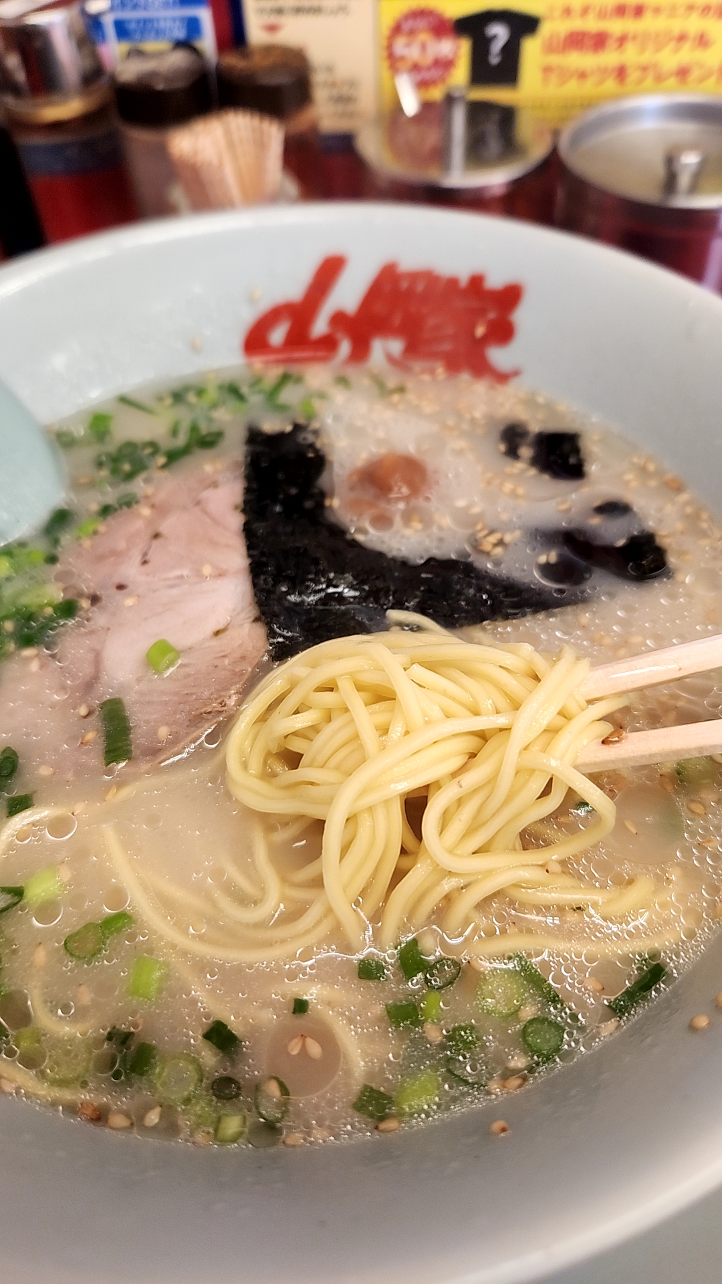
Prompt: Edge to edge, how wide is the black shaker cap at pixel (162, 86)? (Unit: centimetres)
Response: 4.3 centimetres.

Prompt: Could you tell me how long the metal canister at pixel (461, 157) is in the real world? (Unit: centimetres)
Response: 9.2 centimetres.

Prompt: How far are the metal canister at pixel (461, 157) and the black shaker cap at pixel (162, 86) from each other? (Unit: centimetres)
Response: 13.8 centimetres.

